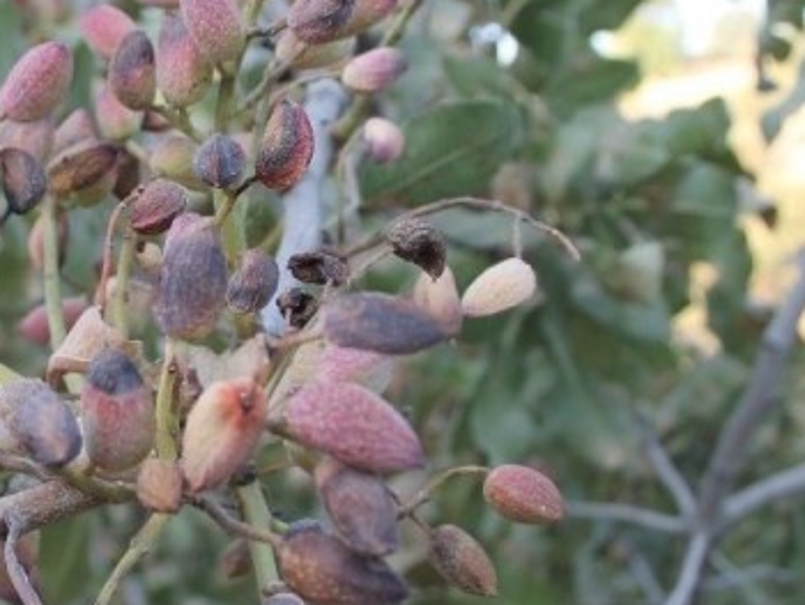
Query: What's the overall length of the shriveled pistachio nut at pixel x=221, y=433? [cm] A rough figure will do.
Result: around 2 cm
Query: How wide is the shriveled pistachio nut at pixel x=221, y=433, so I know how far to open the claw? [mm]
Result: around 12 mm
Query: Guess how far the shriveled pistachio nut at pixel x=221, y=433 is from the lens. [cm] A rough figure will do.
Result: around 40 cm
